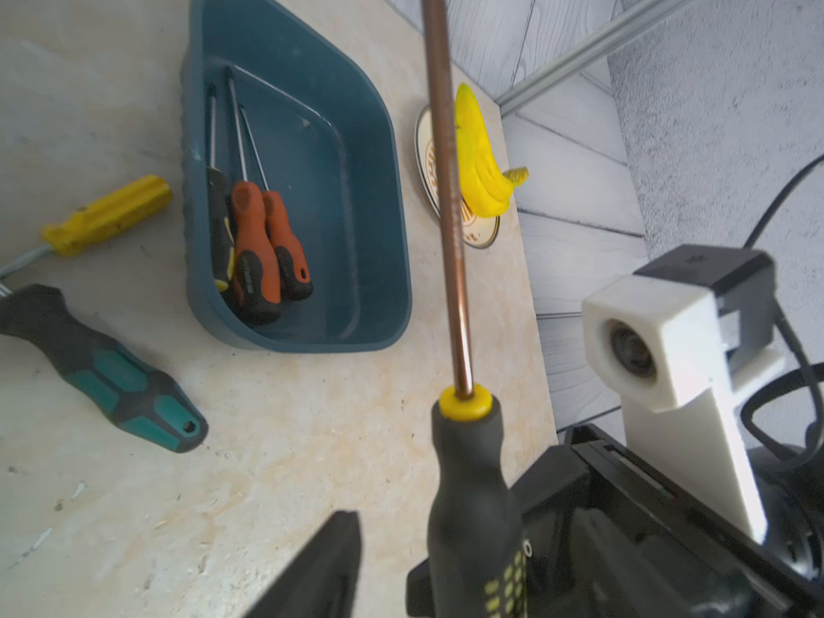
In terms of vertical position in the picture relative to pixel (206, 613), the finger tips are further up.
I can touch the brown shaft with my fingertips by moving 0.2 cm to the left, 8.8 cm up and 0.9 cm forward.
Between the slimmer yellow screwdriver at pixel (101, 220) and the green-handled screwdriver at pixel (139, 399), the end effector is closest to the green-handled screwdriver.
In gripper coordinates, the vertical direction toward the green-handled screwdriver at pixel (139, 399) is down.
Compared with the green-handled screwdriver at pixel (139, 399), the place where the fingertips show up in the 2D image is lower.
